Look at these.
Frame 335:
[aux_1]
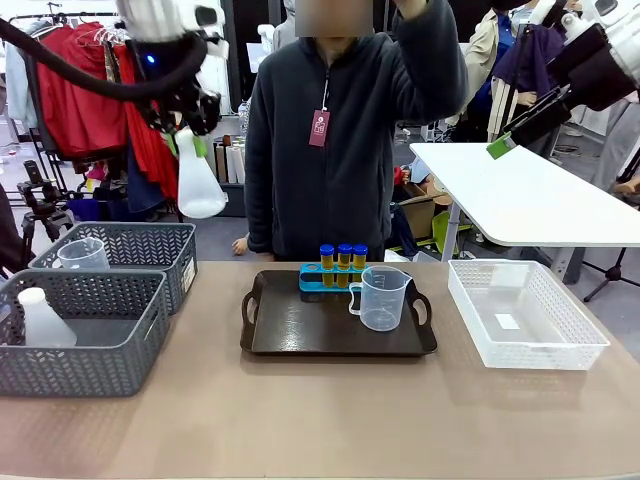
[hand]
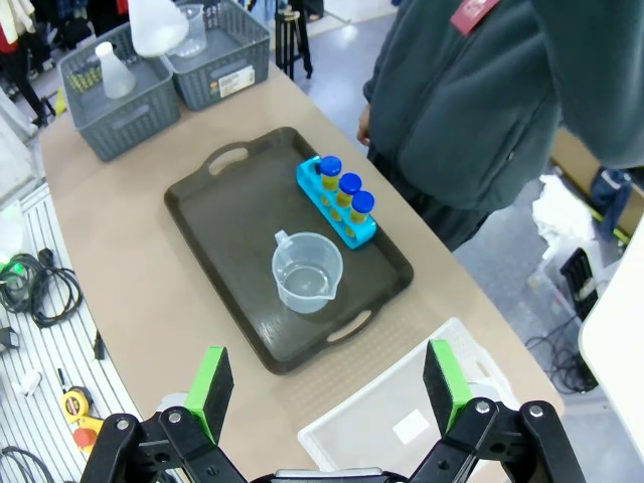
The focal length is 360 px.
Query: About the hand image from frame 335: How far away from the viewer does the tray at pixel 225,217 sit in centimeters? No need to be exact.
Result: 63 cm
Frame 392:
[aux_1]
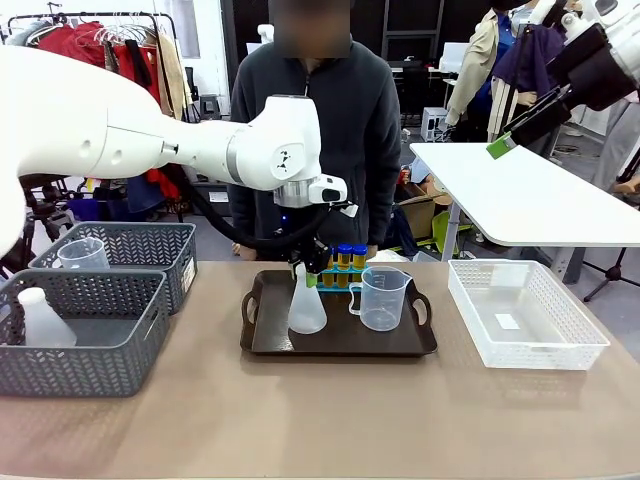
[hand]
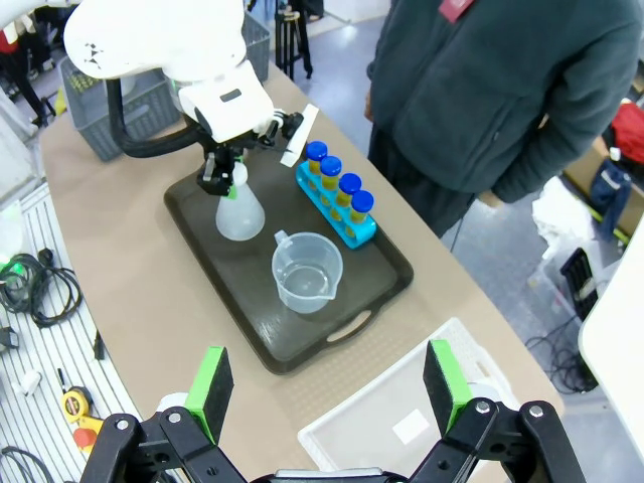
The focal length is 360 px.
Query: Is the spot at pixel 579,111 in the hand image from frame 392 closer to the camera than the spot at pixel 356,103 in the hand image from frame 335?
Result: yep
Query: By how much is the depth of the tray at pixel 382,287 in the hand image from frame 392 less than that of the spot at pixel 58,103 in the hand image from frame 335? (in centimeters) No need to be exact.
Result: 90 cm
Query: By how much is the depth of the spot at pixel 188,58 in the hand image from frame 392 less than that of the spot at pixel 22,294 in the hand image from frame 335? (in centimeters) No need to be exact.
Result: 37 cm
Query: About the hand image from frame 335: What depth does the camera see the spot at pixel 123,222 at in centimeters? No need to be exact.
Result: 62 cm
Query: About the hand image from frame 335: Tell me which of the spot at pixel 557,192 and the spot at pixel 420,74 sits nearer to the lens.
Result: the spot at pixel 420,74
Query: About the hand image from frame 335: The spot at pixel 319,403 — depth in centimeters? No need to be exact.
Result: 53 cm
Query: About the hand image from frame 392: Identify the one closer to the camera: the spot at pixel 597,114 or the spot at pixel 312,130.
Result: the spot at pixel 597,114
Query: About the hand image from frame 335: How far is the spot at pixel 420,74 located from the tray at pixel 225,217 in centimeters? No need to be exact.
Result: 42 cm
